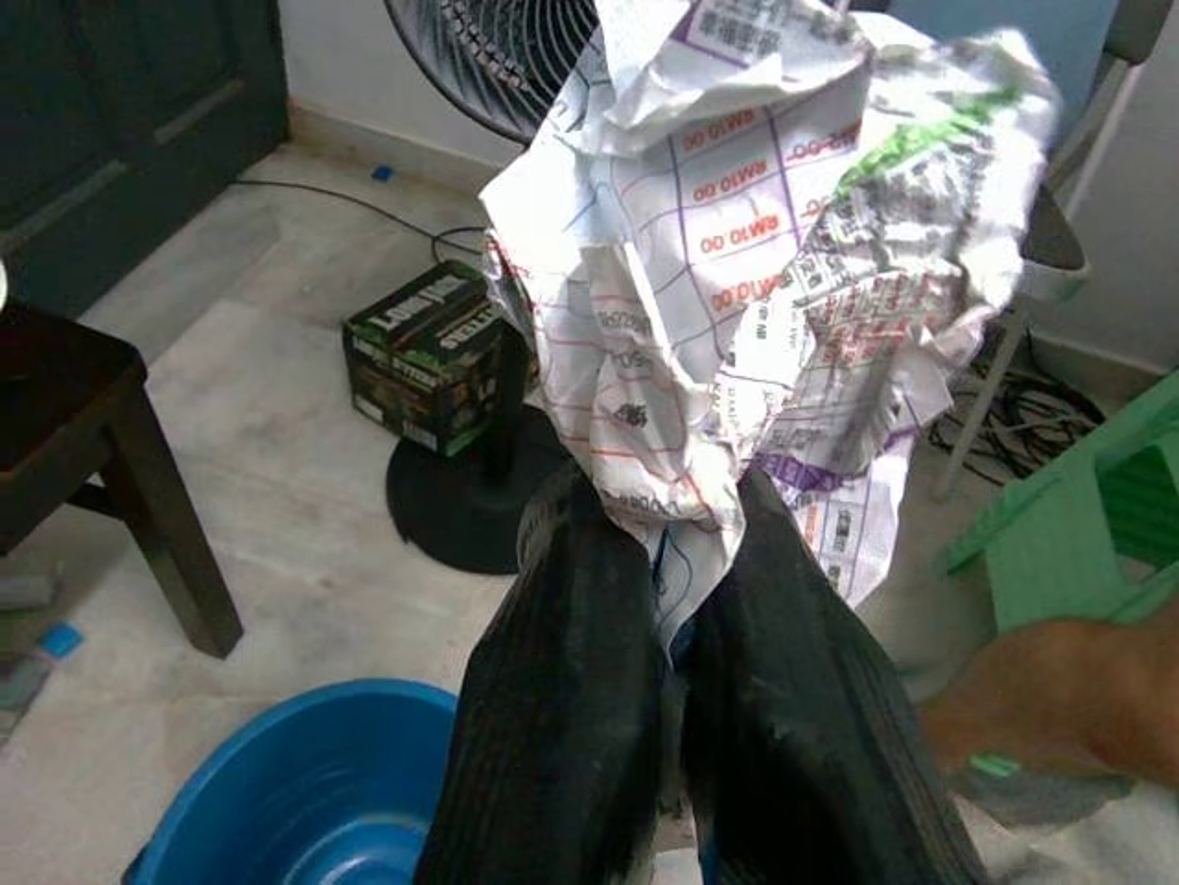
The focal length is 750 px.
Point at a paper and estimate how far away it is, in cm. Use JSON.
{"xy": [759, 216], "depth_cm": 6.4}
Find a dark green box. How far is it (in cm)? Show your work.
Pixel: (419, 349)
Opposite edges: (391, 295), (476, 437)
Apparent span = √((476 - 391)² + (437 - 295)²) = 165 px
Physical span ≈ 22.2 cm
Depth = focal length × physical span / apparent span = 750 × 22.2 / 165 = 100.9 cm
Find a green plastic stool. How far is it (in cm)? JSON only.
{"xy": [1078, 542], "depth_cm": 80.7}
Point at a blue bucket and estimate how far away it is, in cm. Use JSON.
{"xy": [304, 825], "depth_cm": 66.3}
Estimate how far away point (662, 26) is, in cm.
6.5
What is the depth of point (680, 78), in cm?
6.4
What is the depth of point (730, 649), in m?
0.060
